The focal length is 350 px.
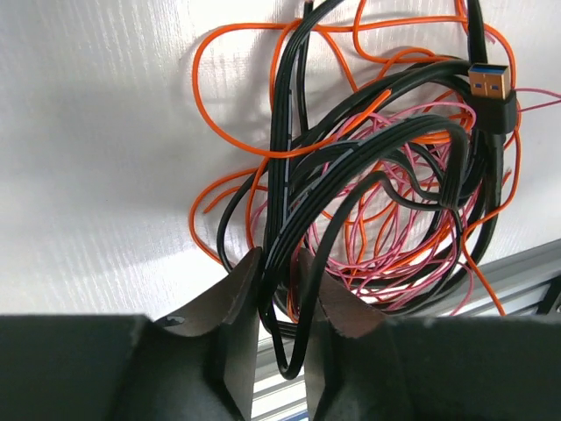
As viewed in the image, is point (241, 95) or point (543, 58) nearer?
point (241, 95)

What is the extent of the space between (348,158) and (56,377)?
0.269ft

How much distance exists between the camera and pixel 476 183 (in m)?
0.16

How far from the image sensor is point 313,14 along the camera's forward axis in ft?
0.39

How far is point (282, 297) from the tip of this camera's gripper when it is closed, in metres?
0.03

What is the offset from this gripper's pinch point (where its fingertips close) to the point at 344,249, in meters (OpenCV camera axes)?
(0.036, 0.001, 0.041)

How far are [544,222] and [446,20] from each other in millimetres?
198

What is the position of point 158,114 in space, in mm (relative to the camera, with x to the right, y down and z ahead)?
(-45, -37, 123)

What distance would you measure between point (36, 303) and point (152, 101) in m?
0.10

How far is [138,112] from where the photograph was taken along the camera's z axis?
12.1 centimetres

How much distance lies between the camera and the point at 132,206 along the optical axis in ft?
0.45

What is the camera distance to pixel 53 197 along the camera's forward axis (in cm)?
12.4

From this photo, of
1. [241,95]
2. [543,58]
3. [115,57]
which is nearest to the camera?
[115,57]

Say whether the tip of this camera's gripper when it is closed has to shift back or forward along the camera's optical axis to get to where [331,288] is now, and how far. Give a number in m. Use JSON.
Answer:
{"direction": "back", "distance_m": 0.050}

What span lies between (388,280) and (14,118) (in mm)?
182

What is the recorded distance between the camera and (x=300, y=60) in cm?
12.8

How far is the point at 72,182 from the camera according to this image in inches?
4.88

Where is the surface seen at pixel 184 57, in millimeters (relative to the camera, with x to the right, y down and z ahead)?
(-34, -54, 117)

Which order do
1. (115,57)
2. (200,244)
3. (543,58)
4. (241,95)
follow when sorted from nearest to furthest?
(115,57) → (241,95) → (200,244) → (543,58)

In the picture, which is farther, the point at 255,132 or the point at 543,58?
the point at 543,58

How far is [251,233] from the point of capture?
0.527 ft

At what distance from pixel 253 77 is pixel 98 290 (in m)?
0.11

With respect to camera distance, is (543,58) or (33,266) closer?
(33,266)

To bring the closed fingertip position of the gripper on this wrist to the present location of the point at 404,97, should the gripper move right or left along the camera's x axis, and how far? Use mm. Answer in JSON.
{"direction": "right", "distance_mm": 56}

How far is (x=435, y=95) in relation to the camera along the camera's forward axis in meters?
0.16

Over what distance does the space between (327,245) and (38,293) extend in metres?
0.12

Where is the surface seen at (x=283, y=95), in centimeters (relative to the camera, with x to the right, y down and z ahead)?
(0.0, -4.0, 11.5)
